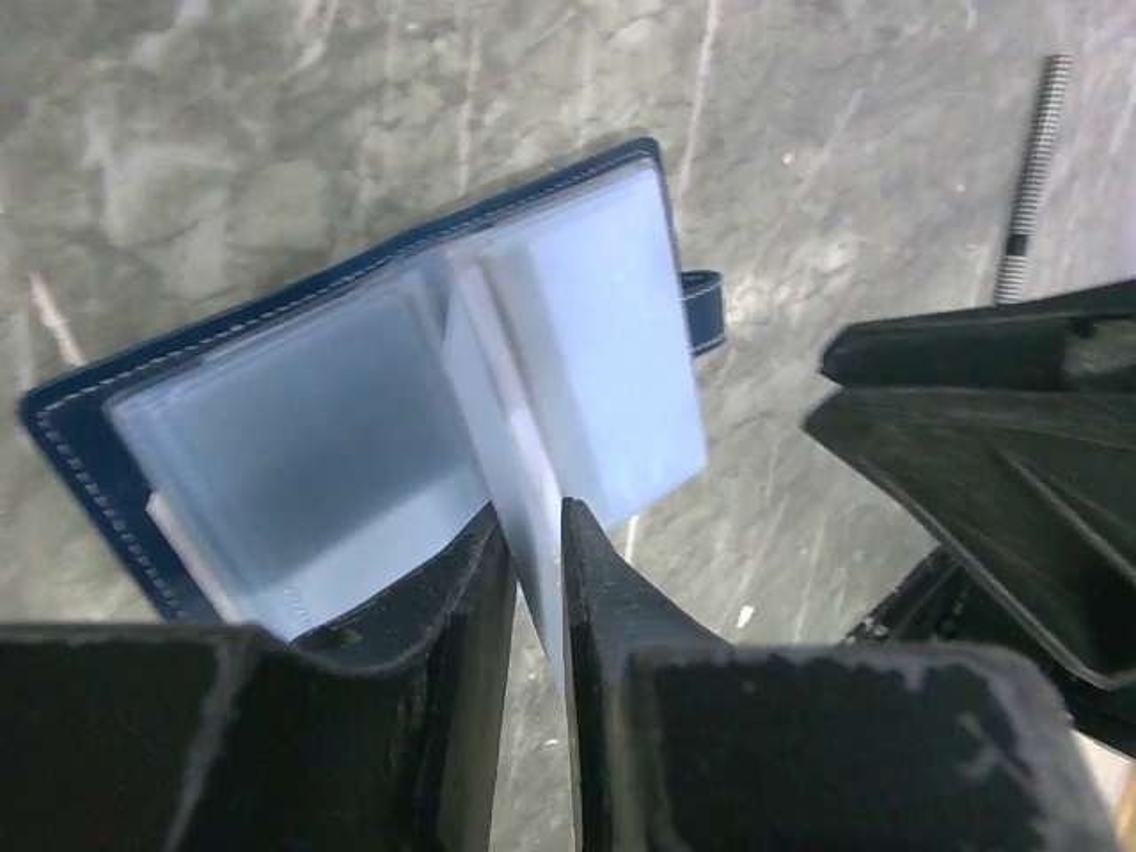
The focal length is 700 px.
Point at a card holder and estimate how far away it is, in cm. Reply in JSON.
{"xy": [277, 457], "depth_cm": 13.9}
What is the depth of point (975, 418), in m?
0.13
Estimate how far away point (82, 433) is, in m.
0.12
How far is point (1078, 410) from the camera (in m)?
0.12
